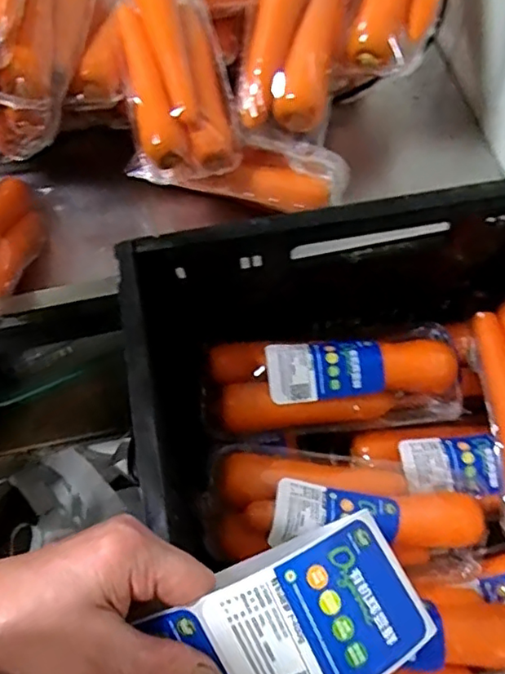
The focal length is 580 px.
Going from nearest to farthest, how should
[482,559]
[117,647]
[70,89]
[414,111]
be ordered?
[117,647], [482,559], [70,89], [414,111]

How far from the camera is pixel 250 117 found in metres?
0.575

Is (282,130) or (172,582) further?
(282,130)

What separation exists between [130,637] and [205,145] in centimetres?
43.4

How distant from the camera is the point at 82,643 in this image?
0.780 ft

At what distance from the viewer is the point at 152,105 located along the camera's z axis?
1.870 ft

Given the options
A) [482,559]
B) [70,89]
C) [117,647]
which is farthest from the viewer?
[70,89]

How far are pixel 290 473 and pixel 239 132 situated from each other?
33.7 cm

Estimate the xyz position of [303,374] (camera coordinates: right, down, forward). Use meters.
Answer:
(0.044, 0.033, 0.502)

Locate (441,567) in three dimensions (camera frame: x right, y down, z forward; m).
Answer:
(0.159, 0.195, 0.489)

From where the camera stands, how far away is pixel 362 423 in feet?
1.699

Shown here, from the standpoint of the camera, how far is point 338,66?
606 mm

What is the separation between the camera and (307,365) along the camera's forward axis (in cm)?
50.4

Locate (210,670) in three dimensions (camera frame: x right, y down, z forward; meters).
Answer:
(-0.019, 0.151, 0.257)

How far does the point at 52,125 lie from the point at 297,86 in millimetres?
249

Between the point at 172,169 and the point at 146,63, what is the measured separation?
0.365 feet

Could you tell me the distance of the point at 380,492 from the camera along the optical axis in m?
0.480

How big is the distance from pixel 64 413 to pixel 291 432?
0.474m

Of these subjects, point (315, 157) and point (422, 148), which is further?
point (422, 148)

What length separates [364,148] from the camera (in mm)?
738

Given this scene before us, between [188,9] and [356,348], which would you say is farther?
[188,9]

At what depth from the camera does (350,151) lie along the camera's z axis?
74.1 cm

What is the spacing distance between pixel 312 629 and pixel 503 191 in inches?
13.48
